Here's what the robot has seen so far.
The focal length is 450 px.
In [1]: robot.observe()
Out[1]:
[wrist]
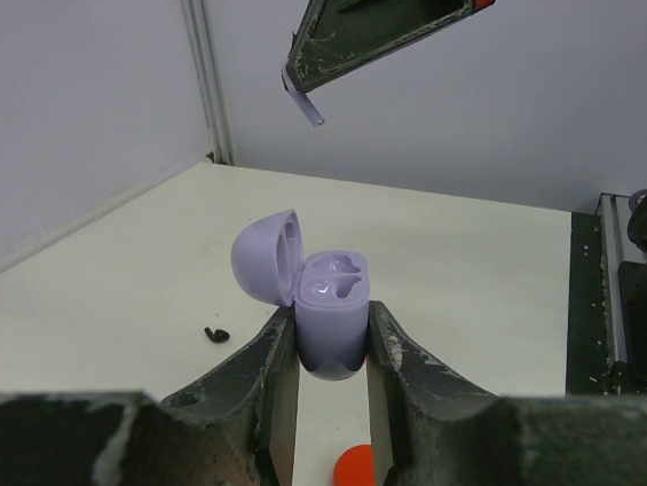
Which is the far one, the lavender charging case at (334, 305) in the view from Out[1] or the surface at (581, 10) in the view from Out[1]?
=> the surface at (581, 10) in the view from Out[1]
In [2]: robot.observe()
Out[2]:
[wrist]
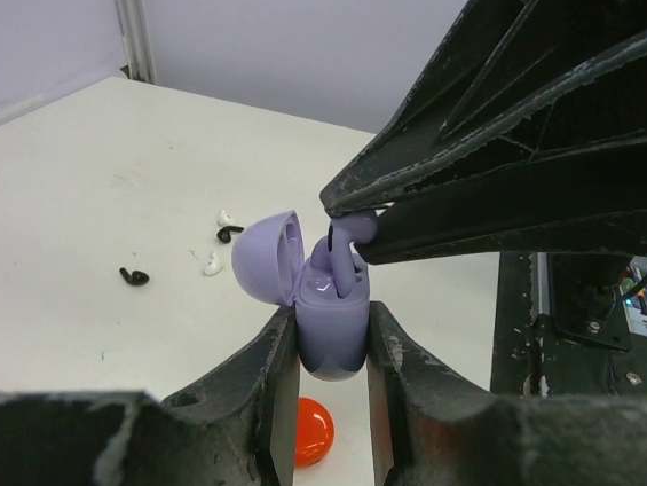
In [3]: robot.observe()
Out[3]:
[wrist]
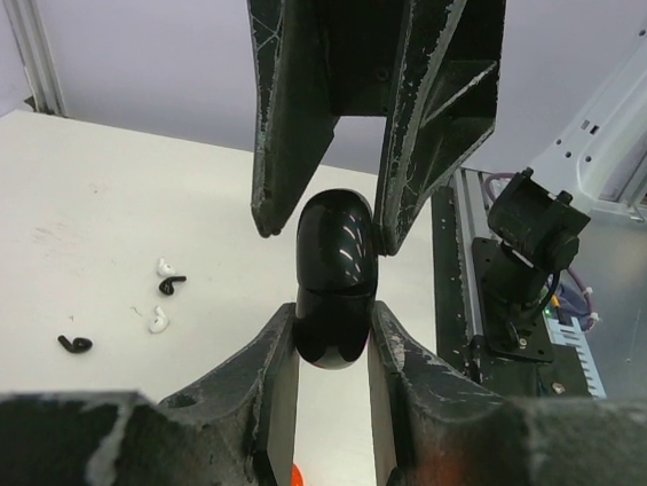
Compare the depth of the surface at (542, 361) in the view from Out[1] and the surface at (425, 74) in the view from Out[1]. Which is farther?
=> the surface at (425, 74) in the view from Out[1]
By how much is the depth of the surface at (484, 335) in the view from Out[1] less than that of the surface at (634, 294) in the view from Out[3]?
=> 10.5 centimetres
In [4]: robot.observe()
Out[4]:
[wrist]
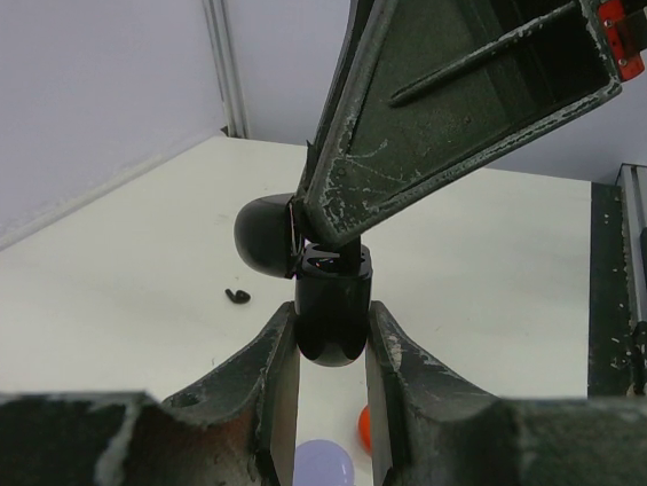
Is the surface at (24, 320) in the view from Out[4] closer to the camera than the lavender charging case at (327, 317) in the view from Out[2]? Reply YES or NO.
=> NO
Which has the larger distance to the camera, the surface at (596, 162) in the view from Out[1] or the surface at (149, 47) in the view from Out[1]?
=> the surface at (149, 47) in the view from Out[1]
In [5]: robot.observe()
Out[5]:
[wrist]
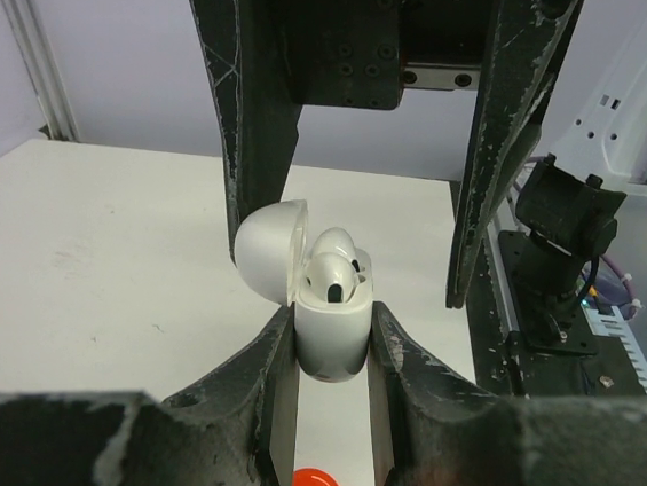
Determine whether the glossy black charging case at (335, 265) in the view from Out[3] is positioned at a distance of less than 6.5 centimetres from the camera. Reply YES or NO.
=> NO
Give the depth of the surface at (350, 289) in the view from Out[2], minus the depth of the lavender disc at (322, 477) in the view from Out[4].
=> -16.8 centimetres
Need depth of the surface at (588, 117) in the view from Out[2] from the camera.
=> 7.7 centimetres
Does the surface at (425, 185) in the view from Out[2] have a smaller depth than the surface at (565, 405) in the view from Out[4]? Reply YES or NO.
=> NO
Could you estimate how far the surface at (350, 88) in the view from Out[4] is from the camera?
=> 10.6 centimetres
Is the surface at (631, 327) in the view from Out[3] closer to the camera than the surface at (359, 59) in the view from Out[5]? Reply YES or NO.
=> NO
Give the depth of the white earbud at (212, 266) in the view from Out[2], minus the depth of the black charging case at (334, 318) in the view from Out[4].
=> 32.4 centimetres
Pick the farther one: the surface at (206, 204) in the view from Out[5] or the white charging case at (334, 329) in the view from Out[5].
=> the surface at (206, 204) in the view from Out[5]
